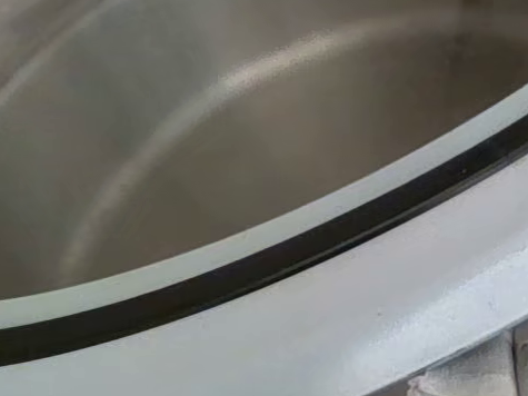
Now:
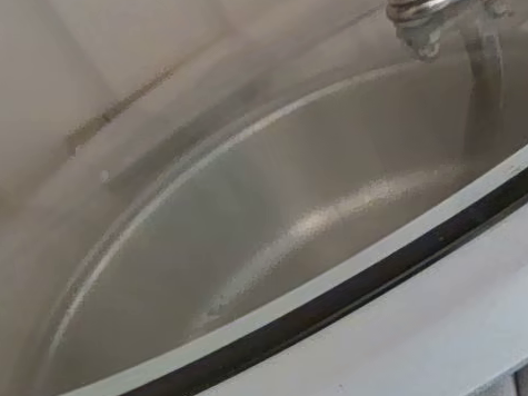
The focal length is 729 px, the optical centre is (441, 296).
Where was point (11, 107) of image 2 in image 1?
out of view
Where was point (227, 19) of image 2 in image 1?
out of view
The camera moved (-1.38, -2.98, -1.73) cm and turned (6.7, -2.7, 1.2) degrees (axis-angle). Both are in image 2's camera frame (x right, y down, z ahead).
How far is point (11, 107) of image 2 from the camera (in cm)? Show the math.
In image 1: out of view, so can't triangulate
Estimated depth ≈ 37.3 cm
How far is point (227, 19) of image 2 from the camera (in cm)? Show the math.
In image 1: out of view, so can't triangulate
Estimated depth ≈ 42.4 cm
